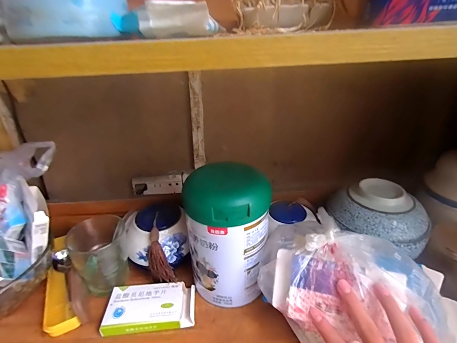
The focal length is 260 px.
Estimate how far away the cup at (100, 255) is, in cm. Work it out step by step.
Opposite edges: (98, 215), (98, 296)
Real size ≈ 13.5 cm
Size in the image = 296 − 215 = 81 px
Distance = focal length × real size ÷ size in the image = 260 × 13.5 ÷ 81 = 43.3 cm
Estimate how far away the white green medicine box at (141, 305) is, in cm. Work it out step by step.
Opposite edges: (104, 312), (194, 303)
Real size ≈ 13.9 cm
Size in the image = √((194 − 104)² + (312 − 303)²) = 90 px
Distance = focal length × real size ÷ size in the image = 260 × 13.9 ÷ 90 = 40.2 cm
